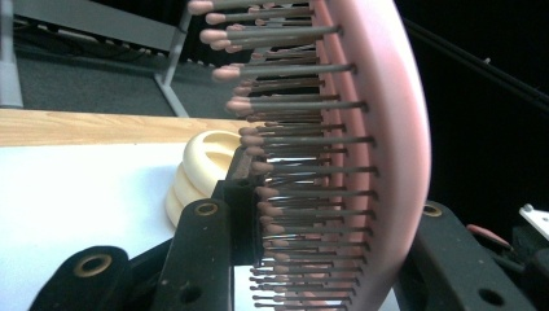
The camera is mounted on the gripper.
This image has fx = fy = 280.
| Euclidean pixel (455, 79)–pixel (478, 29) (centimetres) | 17.6 |
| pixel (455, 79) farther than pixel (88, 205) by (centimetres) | 73.5 |
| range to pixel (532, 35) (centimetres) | 87.4 |
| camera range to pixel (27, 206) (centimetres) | 25.6 |
